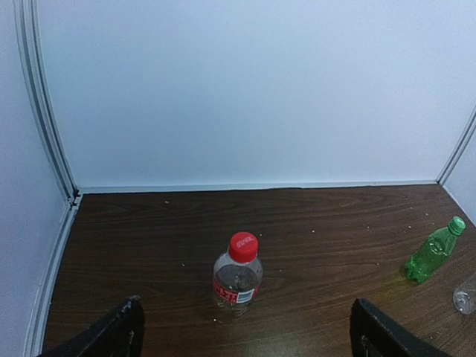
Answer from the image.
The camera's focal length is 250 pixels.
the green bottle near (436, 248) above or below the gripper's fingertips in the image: above
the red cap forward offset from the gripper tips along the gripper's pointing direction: 5.7 in
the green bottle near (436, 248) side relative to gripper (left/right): right
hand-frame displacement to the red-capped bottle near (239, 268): 0.3 in left, 4.3 in down, 5.7 in forward
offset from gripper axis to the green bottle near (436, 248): 13.7 in right, 6.4 in down
